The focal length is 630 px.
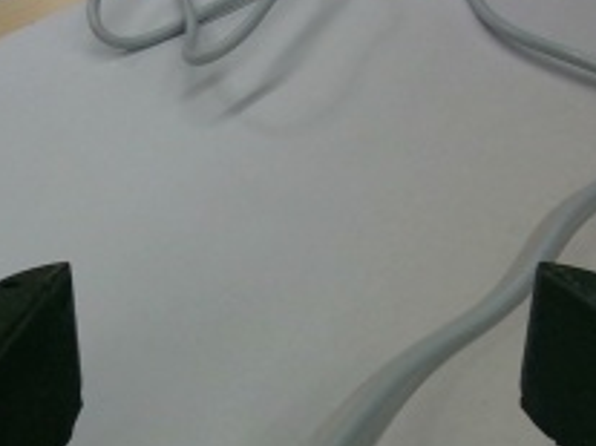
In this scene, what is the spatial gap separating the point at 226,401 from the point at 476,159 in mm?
169

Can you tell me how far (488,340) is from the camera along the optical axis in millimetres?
233

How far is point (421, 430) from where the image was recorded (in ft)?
0.69

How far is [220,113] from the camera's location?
334 millimetres

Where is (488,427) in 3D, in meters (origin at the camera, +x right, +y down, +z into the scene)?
(0.063, 0.068, 0.209)

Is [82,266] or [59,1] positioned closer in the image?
[82,266]

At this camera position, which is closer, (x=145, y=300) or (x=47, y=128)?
(x=145, y=300)

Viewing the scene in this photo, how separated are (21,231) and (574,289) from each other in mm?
248

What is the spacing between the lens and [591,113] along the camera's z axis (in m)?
0.33

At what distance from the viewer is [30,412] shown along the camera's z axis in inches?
3.01

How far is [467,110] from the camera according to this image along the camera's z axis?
1.089 feet

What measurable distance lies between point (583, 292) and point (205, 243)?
0.651 ft

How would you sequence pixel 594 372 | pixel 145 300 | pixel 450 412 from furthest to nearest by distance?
1. pixel 145 300
2. pixel 450 412
3. pixel 594 372

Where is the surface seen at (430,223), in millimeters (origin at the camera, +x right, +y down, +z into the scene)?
(57, 0, 276)

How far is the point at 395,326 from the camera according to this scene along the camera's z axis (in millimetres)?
239

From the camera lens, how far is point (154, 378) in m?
0.22

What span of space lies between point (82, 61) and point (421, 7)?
215 mm

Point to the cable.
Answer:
[565, 214]
